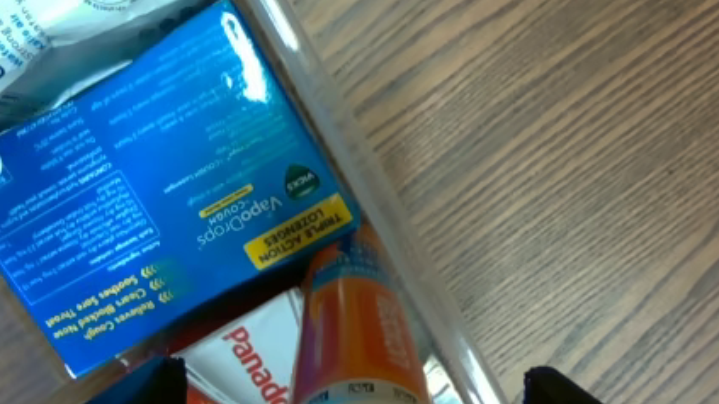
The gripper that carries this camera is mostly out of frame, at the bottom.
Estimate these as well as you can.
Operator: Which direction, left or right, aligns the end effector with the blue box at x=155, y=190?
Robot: Left
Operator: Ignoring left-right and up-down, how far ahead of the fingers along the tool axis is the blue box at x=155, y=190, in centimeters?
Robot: 8.3 cm
